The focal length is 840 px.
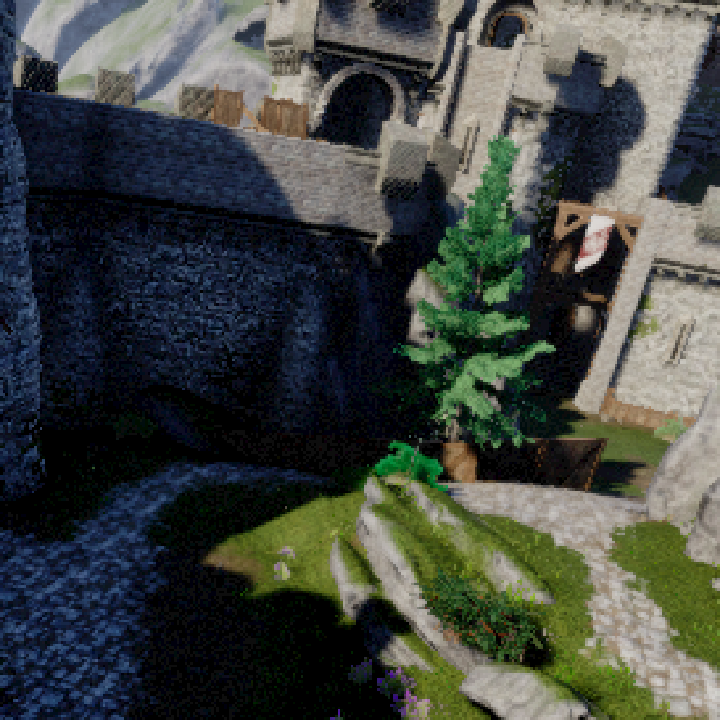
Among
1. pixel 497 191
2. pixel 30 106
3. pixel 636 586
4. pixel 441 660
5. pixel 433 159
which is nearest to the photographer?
pixel 441 660

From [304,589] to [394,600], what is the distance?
3013 millimetres

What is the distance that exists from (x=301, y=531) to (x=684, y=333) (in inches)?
1168

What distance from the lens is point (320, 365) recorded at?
3176cm

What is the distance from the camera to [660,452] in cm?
4322

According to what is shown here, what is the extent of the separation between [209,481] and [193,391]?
5.77 meters

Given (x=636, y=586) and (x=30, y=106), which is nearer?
(x=636, y=586)

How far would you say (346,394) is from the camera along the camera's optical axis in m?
31.7

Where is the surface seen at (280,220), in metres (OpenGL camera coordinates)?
(-2.93, 4.59, -30.42)

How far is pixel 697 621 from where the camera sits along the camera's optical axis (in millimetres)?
19101

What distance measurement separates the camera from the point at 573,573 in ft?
66.3

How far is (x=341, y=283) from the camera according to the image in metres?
32.3

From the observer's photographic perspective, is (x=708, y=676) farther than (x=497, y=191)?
No

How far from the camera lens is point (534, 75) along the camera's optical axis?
47212mm

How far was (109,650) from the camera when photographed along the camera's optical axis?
1671 cm

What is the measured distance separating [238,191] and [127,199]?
3.73 metres

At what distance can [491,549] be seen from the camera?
20.1 meters

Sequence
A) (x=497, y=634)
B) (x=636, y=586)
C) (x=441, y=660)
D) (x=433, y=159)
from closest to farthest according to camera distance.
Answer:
1. (x=497, y=634)
2. (x=441, y=660)
3. (x=636, y=586)
4. (x=433, y=159)

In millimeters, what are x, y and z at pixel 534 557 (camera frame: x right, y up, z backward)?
(4110, -4888, -20618)

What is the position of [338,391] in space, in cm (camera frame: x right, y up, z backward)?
(-92, -134, -3150)

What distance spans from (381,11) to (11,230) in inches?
699

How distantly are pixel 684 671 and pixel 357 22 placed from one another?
25.7 metres

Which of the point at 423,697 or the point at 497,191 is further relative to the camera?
the point at 497,191
